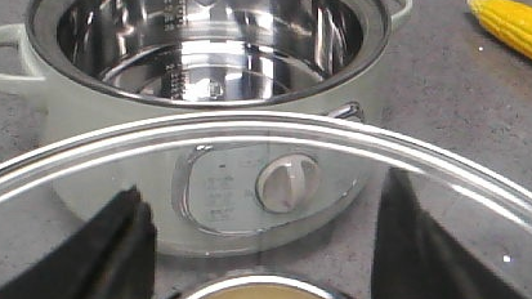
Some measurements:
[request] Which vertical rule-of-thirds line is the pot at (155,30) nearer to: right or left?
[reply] Left
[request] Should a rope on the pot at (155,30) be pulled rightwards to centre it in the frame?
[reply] Yes
